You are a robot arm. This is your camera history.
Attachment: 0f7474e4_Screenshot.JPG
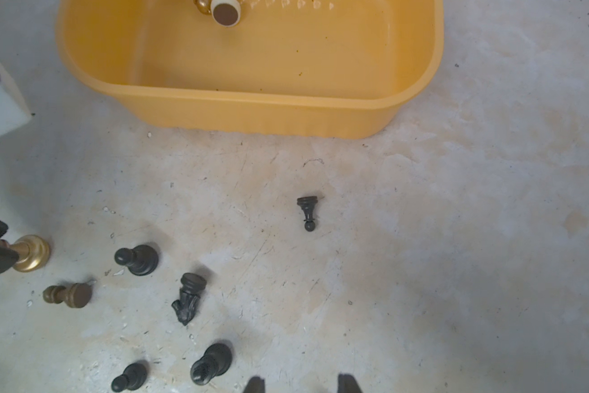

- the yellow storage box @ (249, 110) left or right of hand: Left.
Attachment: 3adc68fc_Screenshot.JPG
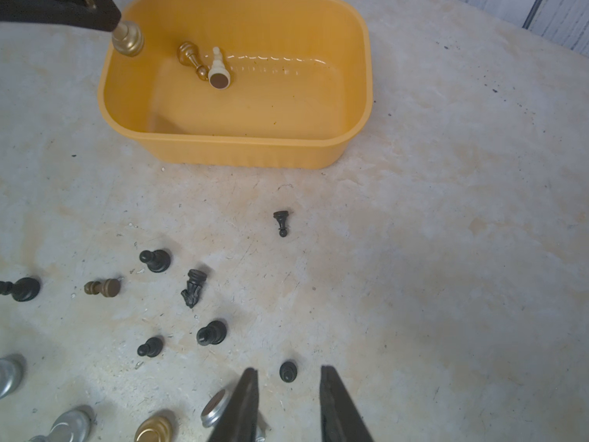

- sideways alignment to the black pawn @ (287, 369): 0.4 cm to the left.
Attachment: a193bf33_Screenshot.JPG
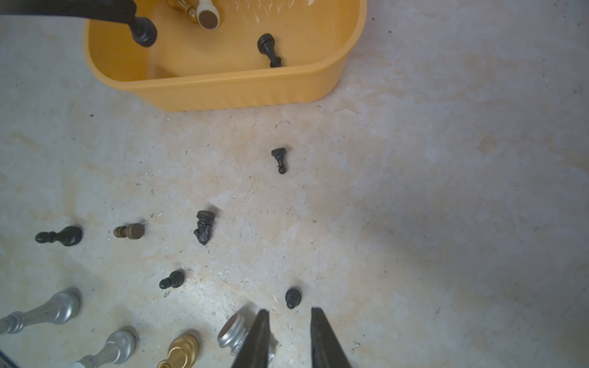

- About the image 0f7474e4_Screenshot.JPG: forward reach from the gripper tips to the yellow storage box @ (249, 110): 13.5 cm.
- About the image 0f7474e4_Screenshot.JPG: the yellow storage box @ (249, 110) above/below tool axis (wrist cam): 5.2 cm up.
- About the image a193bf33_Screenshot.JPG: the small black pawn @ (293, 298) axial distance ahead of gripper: 6.9 cm.
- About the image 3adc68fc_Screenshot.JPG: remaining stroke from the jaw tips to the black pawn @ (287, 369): 8.6 cm.
